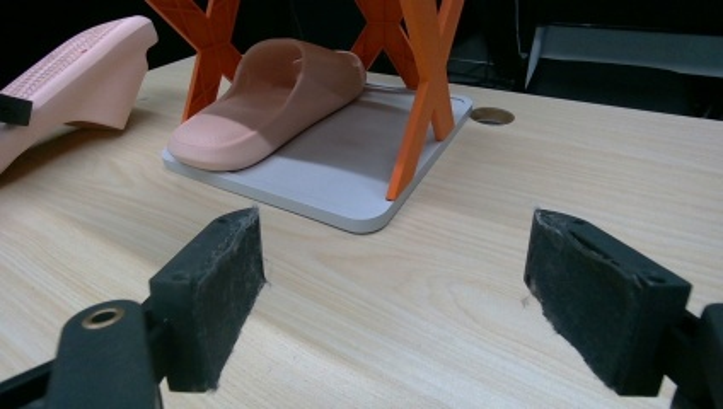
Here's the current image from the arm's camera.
What distance is the point at <166, 210> from the camera at? [meters] Close to 0.301 m.
What distance is the point at <594, 167> from the camera at? [meters] Close to 0.324 m.
What distance is the point at <127, 159> from the camera at? [meters] Close to 0.372 m.
